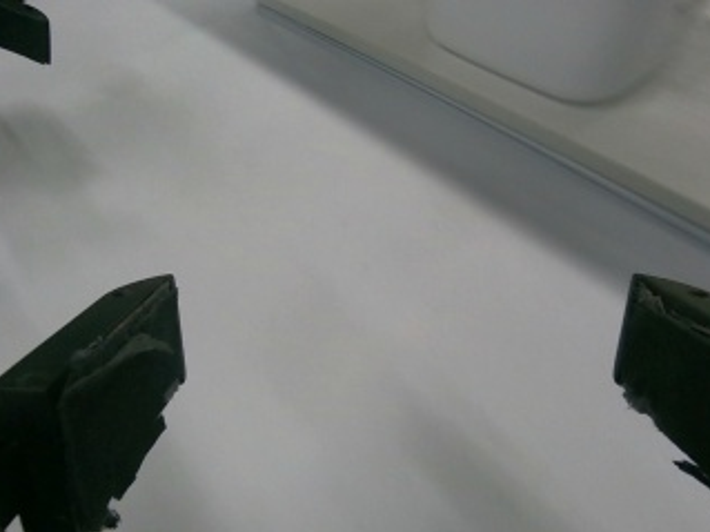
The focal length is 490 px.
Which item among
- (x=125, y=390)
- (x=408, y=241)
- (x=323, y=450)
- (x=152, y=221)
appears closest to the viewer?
(x=125, y=390)

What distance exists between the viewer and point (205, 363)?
18.5 cm

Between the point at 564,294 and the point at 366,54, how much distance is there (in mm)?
183

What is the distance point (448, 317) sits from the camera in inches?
7.28

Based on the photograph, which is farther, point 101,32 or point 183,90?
point 101,32

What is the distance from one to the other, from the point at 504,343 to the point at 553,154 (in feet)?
0.323

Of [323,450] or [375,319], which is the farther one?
[375,319]

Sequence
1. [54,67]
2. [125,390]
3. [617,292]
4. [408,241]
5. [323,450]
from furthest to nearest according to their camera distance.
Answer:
[54,67] → [408,241] → [617,292] → [323,450] → [125,390]

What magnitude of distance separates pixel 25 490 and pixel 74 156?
254 mm

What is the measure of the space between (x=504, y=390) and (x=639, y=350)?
8.5 centimetres

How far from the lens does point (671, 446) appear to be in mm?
149

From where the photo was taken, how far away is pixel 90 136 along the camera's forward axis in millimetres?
278

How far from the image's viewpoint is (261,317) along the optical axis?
19.5cm

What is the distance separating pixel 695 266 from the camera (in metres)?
0.184

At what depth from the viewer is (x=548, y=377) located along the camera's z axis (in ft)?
0.546

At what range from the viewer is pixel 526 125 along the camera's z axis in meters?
0.223

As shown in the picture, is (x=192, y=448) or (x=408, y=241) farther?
(x=408, y=241)

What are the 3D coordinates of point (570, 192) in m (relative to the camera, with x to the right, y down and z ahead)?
(0.095, -0.032, 0.212)

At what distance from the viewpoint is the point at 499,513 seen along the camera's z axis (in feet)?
0.473

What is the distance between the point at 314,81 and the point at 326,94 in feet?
0.052

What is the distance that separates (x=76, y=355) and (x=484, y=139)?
21.6 cm

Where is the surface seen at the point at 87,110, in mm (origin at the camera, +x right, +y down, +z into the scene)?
(-162, -95, 293)

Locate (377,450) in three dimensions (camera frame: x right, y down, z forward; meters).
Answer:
(0.007, 0.061, 0.159)
